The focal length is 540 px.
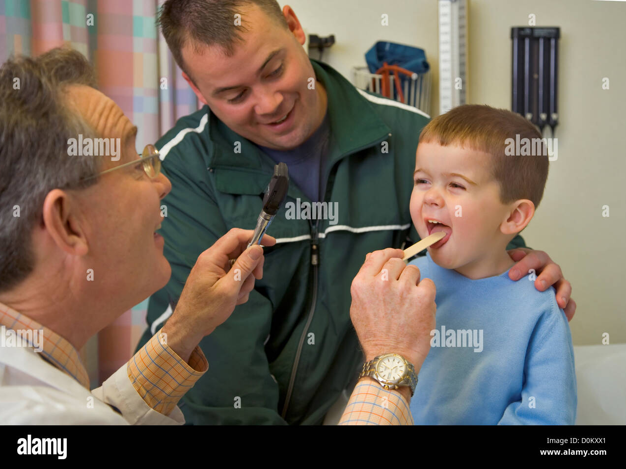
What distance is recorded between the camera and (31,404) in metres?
0.61

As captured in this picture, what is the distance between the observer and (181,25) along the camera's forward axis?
1.19 m

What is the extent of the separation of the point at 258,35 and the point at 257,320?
0.61 meters

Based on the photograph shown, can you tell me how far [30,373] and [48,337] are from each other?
0.34ft

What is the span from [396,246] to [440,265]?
33cm

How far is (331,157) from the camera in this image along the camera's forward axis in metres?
1.24

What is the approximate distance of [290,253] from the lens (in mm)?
1210

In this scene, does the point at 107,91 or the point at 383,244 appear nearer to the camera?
the point at 383,244

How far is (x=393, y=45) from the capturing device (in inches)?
63.0

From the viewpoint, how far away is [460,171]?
0.92 meters

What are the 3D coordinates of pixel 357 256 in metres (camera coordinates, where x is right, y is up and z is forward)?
(0.10, -0.05, 1.25)

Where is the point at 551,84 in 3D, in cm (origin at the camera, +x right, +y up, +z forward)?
(60, 38, 137)

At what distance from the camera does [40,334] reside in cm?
73

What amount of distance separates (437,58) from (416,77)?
0.30ft

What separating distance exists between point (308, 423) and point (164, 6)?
1016mm

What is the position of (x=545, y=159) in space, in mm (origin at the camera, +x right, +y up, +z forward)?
(426, 138, 992)

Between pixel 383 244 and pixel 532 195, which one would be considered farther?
pixel 383 244

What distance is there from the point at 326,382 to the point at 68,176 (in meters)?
0.78

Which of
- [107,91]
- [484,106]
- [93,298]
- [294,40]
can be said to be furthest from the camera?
[107,91]

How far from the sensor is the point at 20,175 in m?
0.68

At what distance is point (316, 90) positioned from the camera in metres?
1.31

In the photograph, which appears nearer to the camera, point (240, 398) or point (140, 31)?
point (240, 398)

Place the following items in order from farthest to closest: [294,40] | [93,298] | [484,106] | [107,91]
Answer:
[107,91] → [294,40] → [484,106] → [93,298]
